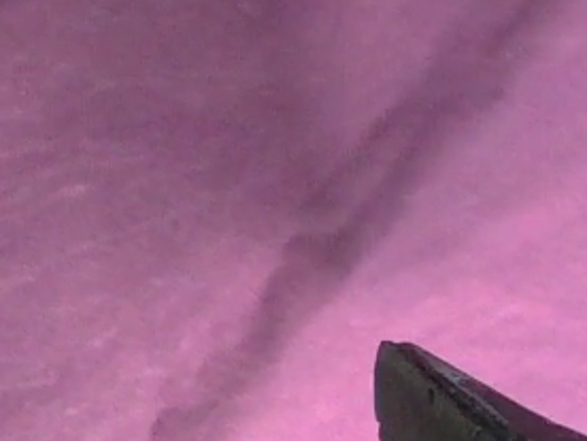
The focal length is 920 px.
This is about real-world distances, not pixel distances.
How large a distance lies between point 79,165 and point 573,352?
10.9cm

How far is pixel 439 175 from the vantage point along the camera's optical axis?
15.5cm

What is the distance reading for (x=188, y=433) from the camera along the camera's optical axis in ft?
0.615

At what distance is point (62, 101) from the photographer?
130 mm

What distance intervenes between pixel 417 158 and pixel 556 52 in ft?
0.081

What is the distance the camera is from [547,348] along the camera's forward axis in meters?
0.191

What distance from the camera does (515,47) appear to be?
142mm

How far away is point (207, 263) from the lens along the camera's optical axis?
6.17 inches

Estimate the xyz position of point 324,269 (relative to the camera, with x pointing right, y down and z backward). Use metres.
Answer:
(0.004, 0.009, -0.164)

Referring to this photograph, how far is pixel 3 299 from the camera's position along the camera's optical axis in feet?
0.499

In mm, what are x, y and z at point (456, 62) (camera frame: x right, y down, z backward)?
(22, -23, -141)

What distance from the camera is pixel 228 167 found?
5.69 inches

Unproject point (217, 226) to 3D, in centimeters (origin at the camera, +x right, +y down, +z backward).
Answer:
(-1.3, 0.1, -15.2)

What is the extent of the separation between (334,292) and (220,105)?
4.7 centimetres

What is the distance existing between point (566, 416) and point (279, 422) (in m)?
0.062

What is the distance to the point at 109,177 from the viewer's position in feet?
0.461
